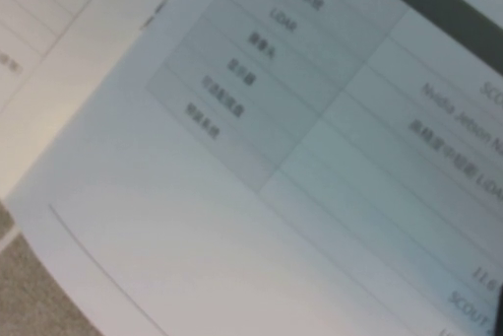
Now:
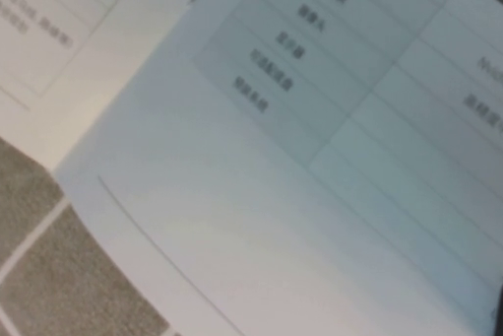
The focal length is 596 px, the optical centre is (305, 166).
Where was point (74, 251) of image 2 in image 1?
[24, 281]
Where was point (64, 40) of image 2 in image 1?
[14, 67]
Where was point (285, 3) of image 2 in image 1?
[236, 30]
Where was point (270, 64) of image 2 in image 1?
[221, 91]
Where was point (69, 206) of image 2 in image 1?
[20, 234]
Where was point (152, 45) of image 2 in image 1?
[103, 72]
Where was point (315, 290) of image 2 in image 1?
[268, 315]
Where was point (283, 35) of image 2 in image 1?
[234, 62]
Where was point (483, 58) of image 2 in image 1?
[428, 84]
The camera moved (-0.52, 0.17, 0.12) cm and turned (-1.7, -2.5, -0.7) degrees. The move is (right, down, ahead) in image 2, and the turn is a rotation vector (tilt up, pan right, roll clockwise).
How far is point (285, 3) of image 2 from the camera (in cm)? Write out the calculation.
In image 1: (236, 30)
Lens distortion: small
With the camera's turn undone = (236, 30) rotated by (1.7, 2.5, 0.7) degrees = (264, 11)
Parallax in x = 264 − 285 = -21 px
Pixels from centre = 264 − 305 = -41 px
Depth = (focal length × move right − pixels from centre × move ahead) / parallax = (596 × (-0.52) − (-41) × 0.12) / (-21) = (-309.92 − (-4.92)) / (-21) = -305 / (-21) = 14.5 cm
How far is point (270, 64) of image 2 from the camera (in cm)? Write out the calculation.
In image 1: (221, 91)
Lens distortion: small
With the camera's turn undone = (221, 91) rotated by (1.7, 2.5, 0.7) degrees = (248, 73)
Parallax in x = 248 − 270 = -22 px
Pixels from centre = 248 − 305 = -57 px
Depth = (focal length × move right − pixels from centre × move ahead) / parallax = (596 × (-0.52) − (-57) × 0.12) / (-22) = (-309.92 − (-6.84)) / (-22) = -303.08 / (-22) = 13.8 cm
